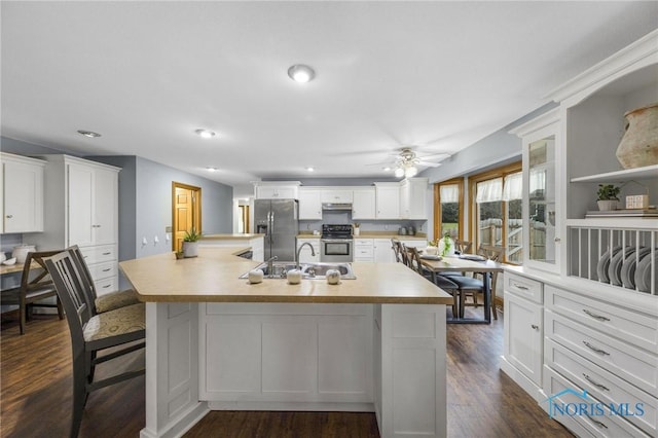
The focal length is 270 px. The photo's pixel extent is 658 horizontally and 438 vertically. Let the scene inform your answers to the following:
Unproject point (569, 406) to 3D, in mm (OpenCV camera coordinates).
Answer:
(1496, 1169, 1658)

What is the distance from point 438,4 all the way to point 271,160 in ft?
12.2

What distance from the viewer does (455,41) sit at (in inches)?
59.5

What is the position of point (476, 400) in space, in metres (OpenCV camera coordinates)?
(1.07, 1.32, 1.94)

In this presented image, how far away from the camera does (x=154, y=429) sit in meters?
1.49

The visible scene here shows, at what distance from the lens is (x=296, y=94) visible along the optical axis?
7.06 ft

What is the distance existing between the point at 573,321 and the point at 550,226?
2.28 ft

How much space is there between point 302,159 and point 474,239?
3.31m

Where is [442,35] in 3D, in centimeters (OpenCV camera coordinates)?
(62, -101, 146)

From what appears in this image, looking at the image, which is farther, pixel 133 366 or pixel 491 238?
pixel 491 238

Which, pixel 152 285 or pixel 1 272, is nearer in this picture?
pixel 152 285

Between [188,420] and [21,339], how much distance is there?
2.63 metres

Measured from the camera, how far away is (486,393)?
2014 mm

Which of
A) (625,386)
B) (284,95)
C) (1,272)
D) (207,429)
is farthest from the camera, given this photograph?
(1,272)

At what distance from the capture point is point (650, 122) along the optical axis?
1.41 meters

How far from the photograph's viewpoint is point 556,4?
126 centimetres

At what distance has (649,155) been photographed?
1.41 meters

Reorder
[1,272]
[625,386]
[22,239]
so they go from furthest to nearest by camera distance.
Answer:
[22,239] → [1,272] → [625,386]

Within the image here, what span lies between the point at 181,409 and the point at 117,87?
7.68 ft

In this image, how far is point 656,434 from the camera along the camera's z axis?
123 cm

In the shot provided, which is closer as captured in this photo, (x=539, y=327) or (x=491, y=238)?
(x=539, y=327)

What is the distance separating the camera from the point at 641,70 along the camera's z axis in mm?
1426

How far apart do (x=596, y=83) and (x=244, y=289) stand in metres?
2.39
